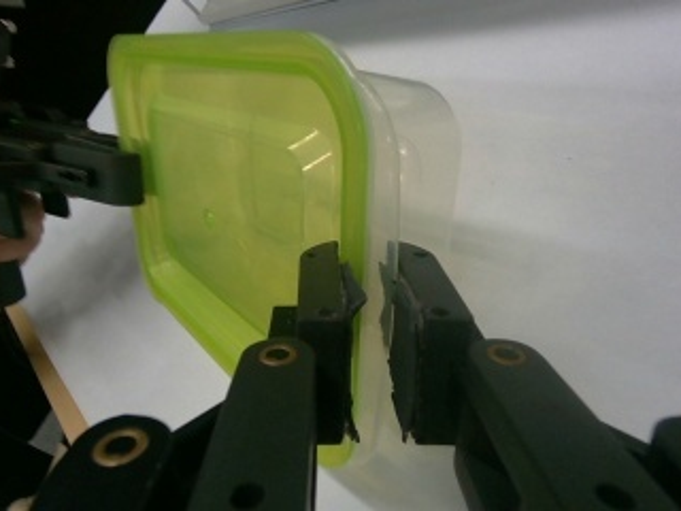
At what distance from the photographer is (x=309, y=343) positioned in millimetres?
75

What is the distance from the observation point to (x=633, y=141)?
0.149 metres

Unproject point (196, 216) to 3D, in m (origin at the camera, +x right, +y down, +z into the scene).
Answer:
(-0.065, -0.018, 0.205)

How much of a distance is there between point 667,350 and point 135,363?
248mm

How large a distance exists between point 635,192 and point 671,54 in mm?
52

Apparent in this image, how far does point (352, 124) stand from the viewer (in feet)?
0.290

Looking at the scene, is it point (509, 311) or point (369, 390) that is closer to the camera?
point (369, 390)

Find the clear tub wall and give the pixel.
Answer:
[416, 160]

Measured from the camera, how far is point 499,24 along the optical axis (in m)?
0.205

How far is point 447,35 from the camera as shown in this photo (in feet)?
0.726

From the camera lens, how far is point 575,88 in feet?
0.556

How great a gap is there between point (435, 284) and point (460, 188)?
10.2 centimetres

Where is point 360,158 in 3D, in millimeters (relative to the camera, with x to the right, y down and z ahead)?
(4, -18, 88)

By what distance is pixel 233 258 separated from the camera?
0.194 m

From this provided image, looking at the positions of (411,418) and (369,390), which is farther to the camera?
(369,390)

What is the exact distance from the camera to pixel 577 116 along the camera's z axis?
0.538ft

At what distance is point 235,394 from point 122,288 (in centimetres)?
27.8

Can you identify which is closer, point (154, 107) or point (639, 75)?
point (639, 75)
